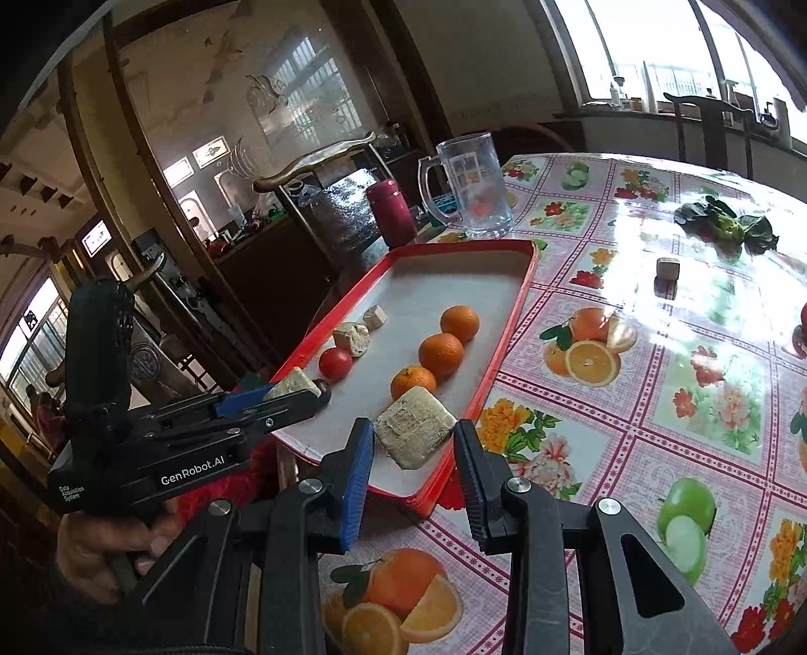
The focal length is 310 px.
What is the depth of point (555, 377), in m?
0.216
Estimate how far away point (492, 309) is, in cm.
30.0
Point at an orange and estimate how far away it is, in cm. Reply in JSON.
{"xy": [589, 362], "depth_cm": 21.3}
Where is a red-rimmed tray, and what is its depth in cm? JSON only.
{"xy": [418, 280], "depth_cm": 39.1}
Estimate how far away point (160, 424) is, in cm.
14.6
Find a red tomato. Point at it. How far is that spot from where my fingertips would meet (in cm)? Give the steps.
Where the fingertips would meet: at (414, 432), depth ≈ 12.9 cm
Red tomato: at (334, 362), depth ≈ 28.8 cm
Ahead = object depth - fingertip depth = 28.8 - 12.9 = 15.9 cm
Right of the fingertips ≈ -7.4 cm
Down from the fingertips ≈ -2.2 cm
Straight-line distance = √(ahead² + right² + down²) = √(15.9² + (-7.4)² + (-2.2)²) = 17.7 cm
